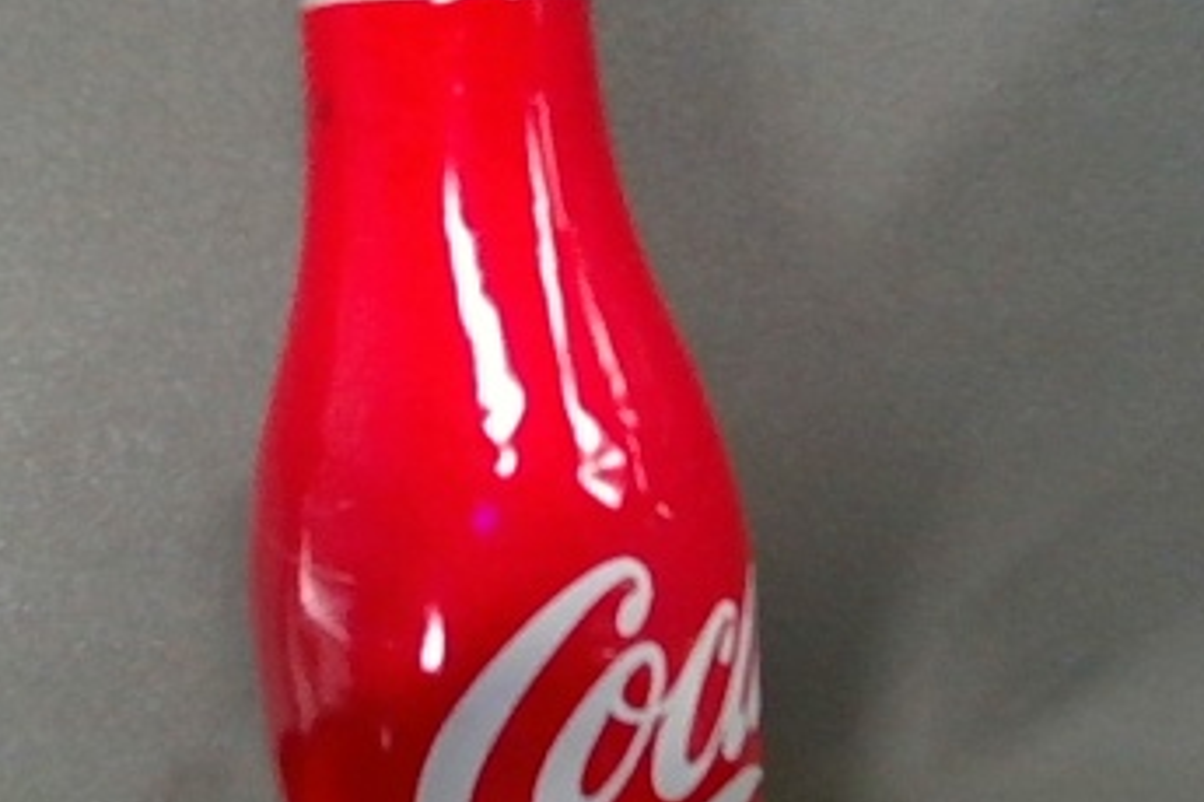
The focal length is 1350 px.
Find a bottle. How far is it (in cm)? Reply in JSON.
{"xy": [498, 520], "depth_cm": 11.1}
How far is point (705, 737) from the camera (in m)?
0.120
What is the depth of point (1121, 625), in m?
0.170
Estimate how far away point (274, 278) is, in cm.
15.8
